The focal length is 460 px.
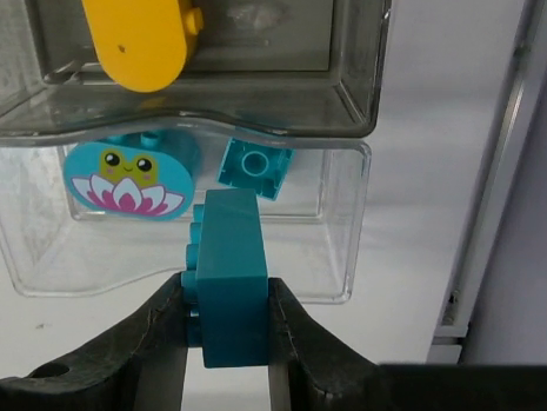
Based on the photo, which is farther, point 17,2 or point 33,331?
point 33,331

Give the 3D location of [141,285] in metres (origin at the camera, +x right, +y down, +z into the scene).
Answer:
(-0.085, 0.052, 0.292)

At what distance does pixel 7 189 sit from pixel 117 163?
0.163 ft

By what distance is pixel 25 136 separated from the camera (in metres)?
0.177

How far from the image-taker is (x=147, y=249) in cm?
27.8

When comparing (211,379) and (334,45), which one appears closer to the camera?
(334,45)

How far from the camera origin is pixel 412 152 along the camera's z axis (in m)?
0.253

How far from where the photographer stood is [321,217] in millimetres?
268

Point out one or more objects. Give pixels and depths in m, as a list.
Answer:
- small teal brick (255,166): 0.228 m
- orange oval brick (135,7): 0.183 m

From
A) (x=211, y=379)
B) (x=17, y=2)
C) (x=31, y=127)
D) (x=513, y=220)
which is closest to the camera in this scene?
(x=31, y=127)

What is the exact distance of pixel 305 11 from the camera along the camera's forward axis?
217 mm

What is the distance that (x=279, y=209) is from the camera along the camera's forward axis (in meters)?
0.265

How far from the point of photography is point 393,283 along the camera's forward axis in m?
0.293

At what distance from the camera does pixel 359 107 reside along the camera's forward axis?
187 mm

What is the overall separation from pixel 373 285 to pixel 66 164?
0.633 ft

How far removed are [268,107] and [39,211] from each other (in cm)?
12.9

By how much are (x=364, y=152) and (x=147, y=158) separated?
9.8cm

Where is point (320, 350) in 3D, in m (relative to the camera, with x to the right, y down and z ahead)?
(0.009, 0.027, 0.086)
